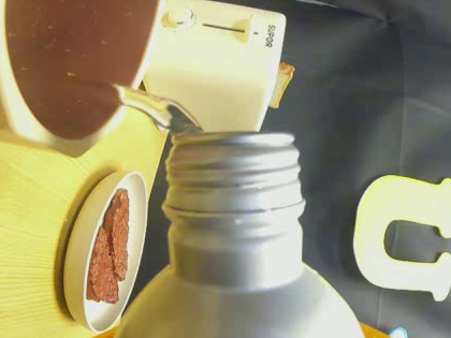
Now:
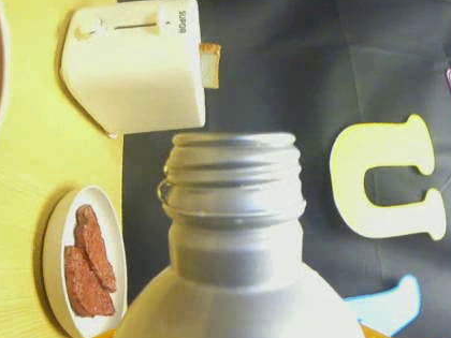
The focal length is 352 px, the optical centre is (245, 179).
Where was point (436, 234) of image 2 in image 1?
[438, 295]
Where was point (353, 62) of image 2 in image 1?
[406, 113]
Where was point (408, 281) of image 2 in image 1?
[399, 333]
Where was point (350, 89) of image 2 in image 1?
[395, 139]
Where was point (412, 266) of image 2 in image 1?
[407, 321]
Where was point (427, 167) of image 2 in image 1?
[448, 231]
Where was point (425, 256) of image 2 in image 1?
[421, 315]
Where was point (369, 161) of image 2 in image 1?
[395, 213]
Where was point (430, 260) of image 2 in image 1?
[424, 319]
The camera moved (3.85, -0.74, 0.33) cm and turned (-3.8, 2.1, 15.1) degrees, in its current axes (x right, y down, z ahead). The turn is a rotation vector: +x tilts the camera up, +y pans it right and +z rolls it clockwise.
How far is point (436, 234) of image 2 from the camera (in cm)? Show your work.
Match in image 1: (438, 295)
Lens distortion: too large to triangulate
Estimated depth ~ 74.5 cm
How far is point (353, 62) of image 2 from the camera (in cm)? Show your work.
Match in image 1: (406, 113)
Lens distortion: too large to triangulate
Estimated depth ~ 84.3 cm
